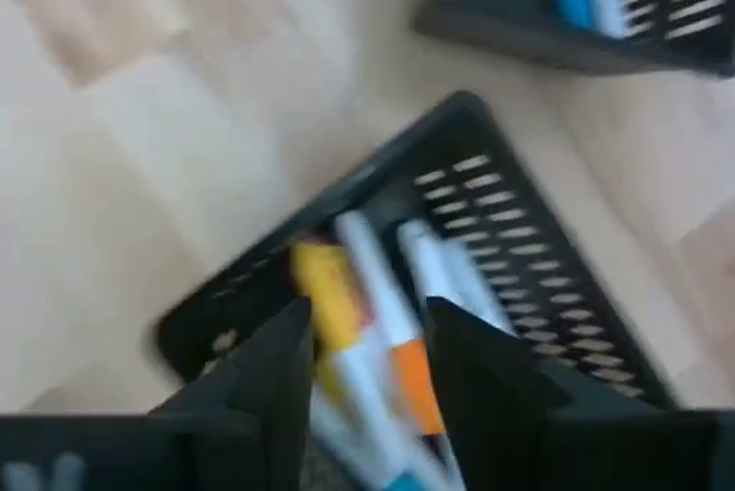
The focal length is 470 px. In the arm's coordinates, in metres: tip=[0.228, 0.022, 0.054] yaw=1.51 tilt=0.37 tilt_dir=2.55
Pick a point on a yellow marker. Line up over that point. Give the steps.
Yellow marker: pixel (325, 295)
Going straight down, the gripper lands at: (334, 285)
Error right in the image ~ -0.003 m
Error up in the image ~ -0.003 m
Image right, in the arm's axes = (cos(yaw), sin(yaw)) = (cos(1.51), sin(1.51)) = (0.061, 0.998)
Image up, in the arm's axes = (-sin(yaw), cos(yaw)) = (-0.998, 0.061)
Move = error right * image right + error up * image up = -0.003 * (0.061, 0.998) + (-0.003) * (-0.998, 0.061) = (0.003, -0.003) m
Goal = tip + move = (0.228, 0.022) + (0.003, -0.003) = (0.231, 0.019) m
Distance to move = sqrt(0.003**2 + (-0.003)**2) = 0.004 m
Lined up already (within 0.02 m)? 0.004 < 0.02, so yes
